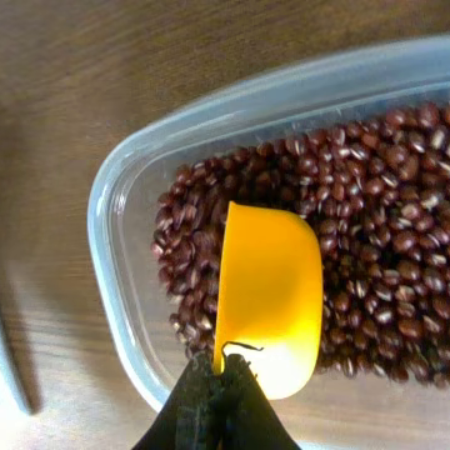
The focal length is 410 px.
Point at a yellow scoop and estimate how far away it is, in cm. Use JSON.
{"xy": [271, 283], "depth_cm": 11.7}
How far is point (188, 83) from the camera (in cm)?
20.6
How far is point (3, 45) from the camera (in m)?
0.260
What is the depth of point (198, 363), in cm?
8.5
